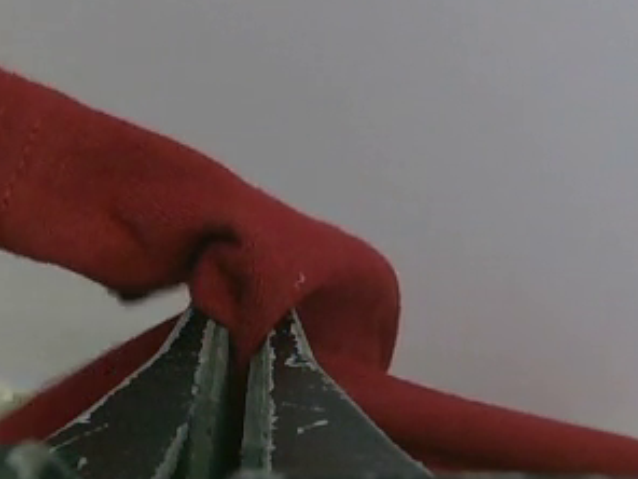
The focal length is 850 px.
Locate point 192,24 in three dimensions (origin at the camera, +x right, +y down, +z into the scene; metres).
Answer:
(-0.064, -0.109, 0.422)

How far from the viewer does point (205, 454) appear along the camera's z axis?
0.084 m

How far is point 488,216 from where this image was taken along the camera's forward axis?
1.915 ft

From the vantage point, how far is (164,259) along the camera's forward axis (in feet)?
0.471

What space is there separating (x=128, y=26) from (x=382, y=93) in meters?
0.148

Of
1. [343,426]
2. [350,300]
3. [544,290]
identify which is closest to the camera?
[343,426]

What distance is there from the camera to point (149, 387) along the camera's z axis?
0.320ft

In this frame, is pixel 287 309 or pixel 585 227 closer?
pixel 287 309

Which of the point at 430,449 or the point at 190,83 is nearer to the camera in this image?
the point at 430,449

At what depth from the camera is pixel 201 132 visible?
1.578ft

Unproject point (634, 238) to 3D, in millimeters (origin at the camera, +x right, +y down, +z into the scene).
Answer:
(233, -1, 632)

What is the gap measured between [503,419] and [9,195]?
0.102 m

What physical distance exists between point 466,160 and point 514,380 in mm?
315

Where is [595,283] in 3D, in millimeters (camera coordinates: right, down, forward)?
(217, 34, 672)

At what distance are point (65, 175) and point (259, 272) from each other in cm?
3.9

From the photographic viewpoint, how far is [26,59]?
42.3 cm

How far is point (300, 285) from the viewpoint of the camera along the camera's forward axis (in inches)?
5.35

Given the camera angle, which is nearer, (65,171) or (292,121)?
(65,171)

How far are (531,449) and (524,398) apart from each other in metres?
0.668

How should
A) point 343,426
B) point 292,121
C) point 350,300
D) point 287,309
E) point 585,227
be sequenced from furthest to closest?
point 585,227 > point 292,121 > point 350,300 > point 287,309 > point 343,426

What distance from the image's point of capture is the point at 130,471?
0.237 feet

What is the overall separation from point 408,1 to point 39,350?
1.251 feet

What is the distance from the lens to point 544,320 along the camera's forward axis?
0.703 meters
